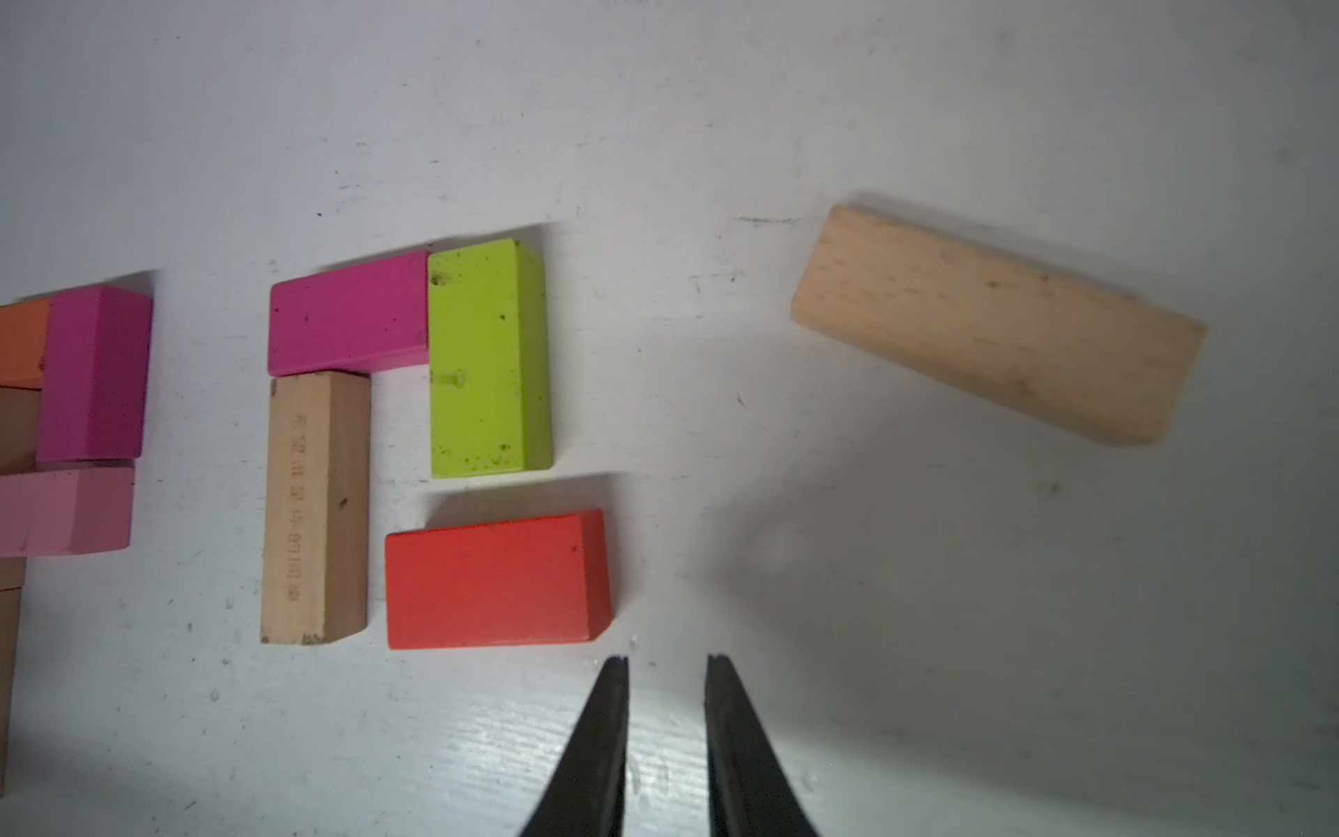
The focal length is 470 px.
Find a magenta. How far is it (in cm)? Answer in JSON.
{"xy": [349, 315], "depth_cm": 14.2}
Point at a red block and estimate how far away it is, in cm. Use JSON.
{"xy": [496, 579], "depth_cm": 12.2}
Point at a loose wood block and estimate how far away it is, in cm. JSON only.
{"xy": [996, 326], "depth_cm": 10.1}
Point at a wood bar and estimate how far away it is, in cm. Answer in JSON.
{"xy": [314, 508], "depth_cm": 13.9}
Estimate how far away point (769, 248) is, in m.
0.127
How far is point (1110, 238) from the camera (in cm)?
10.9
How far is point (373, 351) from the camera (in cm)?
13.9
